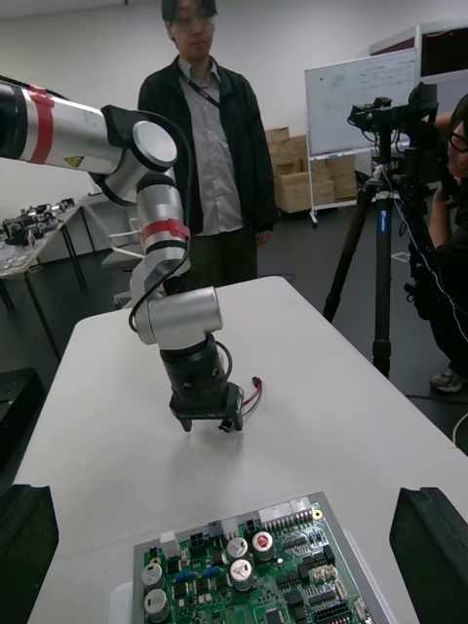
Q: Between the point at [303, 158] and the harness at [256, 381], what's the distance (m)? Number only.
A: 4.45
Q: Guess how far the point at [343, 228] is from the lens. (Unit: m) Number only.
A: 4.25
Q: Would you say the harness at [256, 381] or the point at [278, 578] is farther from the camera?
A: harness at [256, 381]
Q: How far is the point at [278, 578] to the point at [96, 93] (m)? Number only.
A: 5.15
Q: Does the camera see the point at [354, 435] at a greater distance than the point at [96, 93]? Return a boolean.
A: False
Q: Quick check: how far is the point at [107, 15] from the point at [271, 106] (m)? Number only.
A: 2.07
